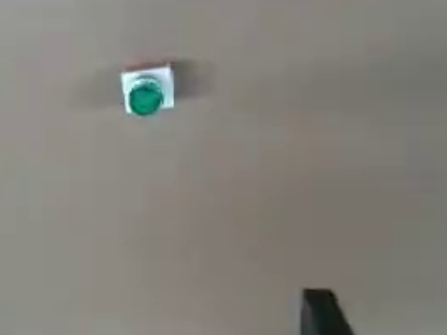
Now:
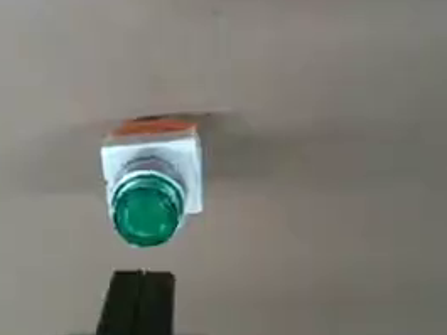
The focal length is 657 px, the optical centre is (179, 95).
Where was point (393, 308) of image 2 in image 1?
[287, 170]
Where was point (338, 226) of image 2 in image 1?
[253, 122]
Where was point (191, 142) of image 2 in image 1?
[167, 70]
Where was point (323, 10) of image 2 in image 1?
[237, 2]
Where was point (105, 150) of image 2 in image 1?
[123, 75]
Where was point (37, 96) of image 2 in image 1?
[84, 53]
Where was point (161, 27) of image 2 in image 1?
[150, 13]
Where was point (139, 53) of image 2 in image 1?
[139, 28]
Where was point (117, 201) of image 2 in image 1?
[130, 95]
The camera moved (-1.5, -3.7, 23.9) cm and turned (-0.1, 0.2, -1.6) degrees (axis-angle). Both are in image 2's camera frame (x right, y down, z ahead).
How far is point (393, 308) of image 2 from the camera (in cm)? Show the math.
Same point in image 1: (287, 170)
Lens distortion: small
With the camera's turn undone = (287, 170) rotated by (0.1, -0.2, 1.6) degrees = (283, 172)
Disparity in y = 172 - 308 = -136 px
Pixels from centre = 172 - 95 = 77 px
Depth = (focal length · move down - pixels from centre · move ahead) / disparity = (657 · (-3.7) - 77 · 23.9) / (-136) = (-2430.9 - 1840.3) / (-136) = -4271.2 / (-136) = 31.4 cm
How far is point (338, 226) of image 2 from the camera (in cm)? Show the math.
Same point in image 1: (253, 122)
Lens distortion: small
With the camera's turn undone = (253, 122) rotated by (0.1, -0.2, 1.6) degrees = (250, 123)
Disparity in y = 123 - 226 = -103 px
Pixels from centre = 123 - 95 = 28 px
Depth = (focal length · move down - pixels from centre · move ahead) / disparity = (657 · (-3.7) - 28 · 23.9) / (-103) = (-2430.9 - 669.2) / (-103) = -3100.1 / (-103) = 30.1 cm
